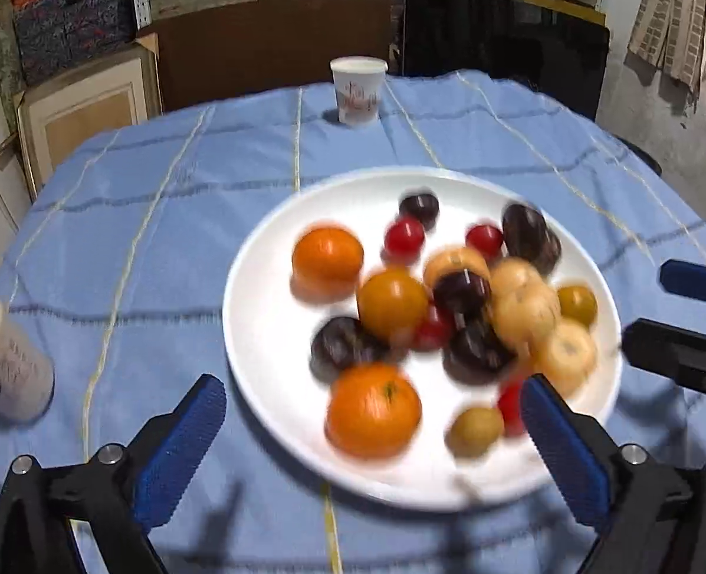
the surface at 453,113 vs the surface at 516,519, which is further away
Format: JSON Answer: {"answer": "surface at 453,113"}
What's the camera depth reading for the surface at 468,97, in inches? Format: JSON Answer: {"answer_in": 20.5}
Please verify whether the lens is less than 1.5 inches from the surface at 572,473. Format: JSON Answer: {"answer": false}
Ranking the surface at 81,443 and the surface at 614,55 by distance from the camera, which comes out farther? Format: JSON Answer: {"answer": "surface at 614,55"}
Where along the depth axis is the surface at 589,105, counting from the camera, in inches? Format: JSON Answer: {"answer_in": 50.9}
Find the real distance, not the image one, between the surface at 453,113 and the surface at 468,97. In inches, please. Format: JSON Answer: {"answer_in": 3.2}
